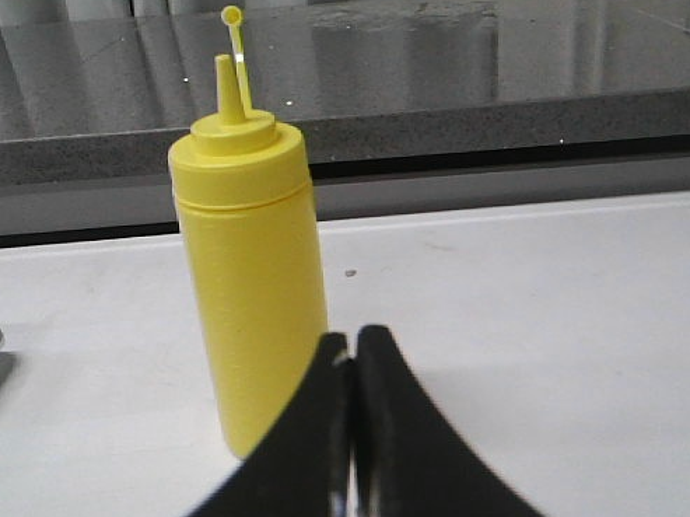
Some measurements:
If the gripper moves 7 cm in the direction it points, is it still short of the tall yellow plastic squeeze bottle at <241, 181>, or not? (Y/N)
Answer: Y
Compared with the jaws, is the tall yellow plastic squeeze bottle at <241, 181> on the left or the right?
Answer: That's left.
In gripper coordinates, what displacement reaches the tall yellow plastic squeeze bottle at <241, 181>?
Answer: It's 5.1 cm left, 2.6 cm down and 17.3 cm forward.
